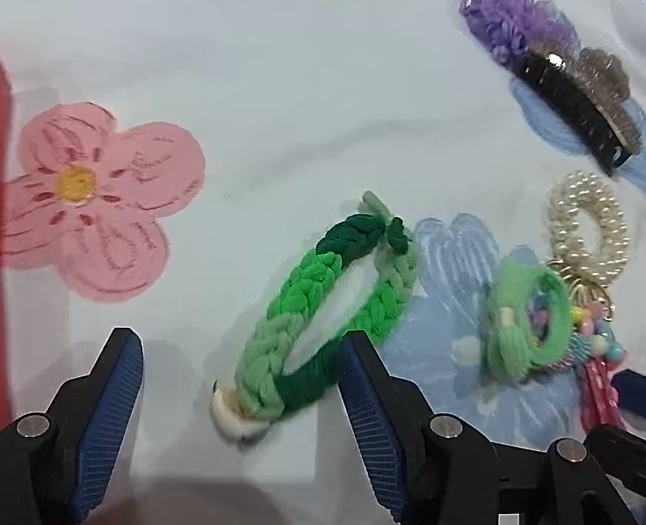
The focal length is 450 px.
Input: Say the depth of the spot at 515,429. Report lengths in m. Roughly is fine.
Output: The spot at 515,429 sits about 0.16 m away.
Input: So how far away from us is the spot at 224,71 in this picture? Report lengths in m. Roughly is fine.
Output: About 0.17 m from the camera.
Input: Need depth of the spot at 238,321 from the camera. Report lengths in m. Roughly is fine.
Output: I'd estimate 0.14 m.
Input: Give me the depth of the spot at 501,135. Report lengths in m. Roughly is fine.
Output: Close to 0.21 m.
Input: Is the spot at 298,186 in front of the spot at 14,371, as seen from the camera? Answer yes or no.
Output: No
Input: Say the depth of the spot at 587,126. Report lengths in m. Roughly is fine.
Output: The depth is 0.23 m.
